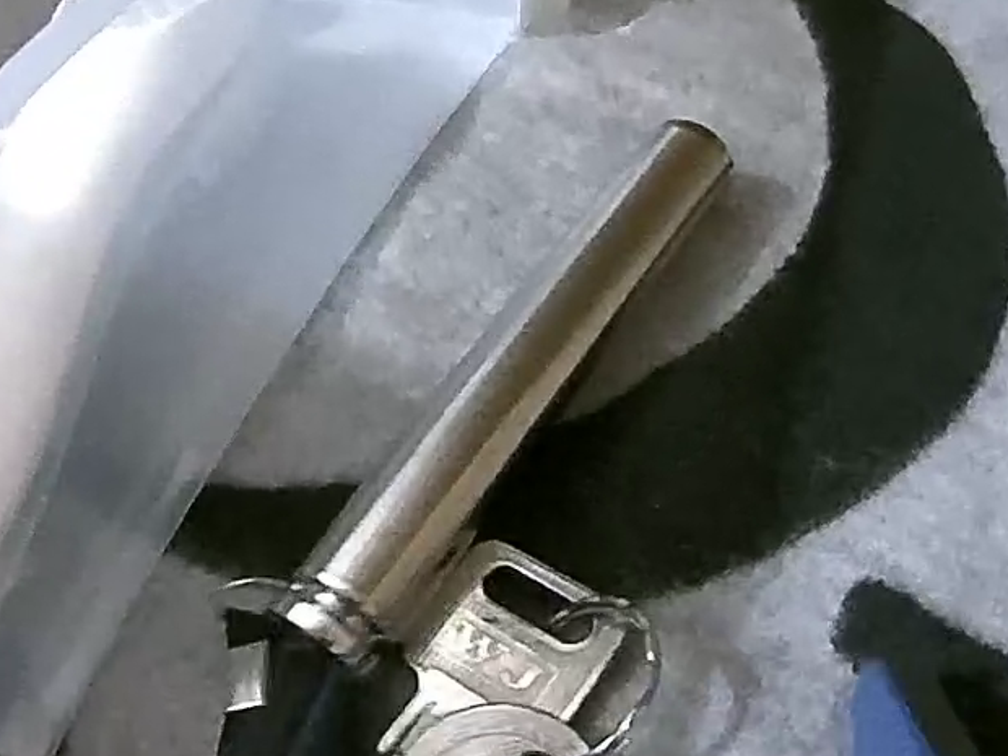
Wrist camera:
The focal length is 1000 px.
Input: Where along the depth axis is the steel cylinder, counting from the camera? (Unit: millimetres)
Output: 135 millimetres
Input: Not the length, the width: how wide is the steel cylinder? (Unit: millimetres)
Output: 14 millimetres
